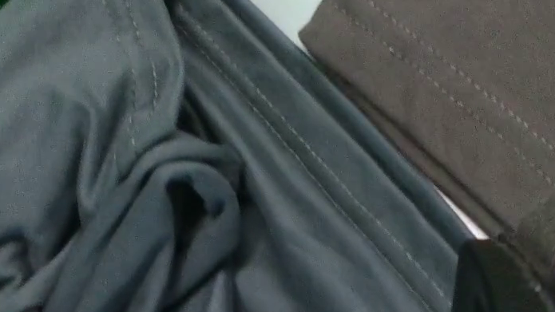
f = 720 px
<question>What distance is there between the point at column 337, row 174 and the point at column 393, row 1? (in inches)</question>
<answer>2.0 inches.</answer>
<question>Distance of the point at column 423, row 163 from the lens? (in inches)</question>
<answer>7.6 inches.</answer>
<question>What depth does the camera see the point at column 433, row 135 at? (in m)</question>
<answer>0.192 meters.</answer>
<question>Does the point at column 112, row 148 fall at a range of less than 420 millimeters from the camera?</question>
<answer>Yes.</answer>
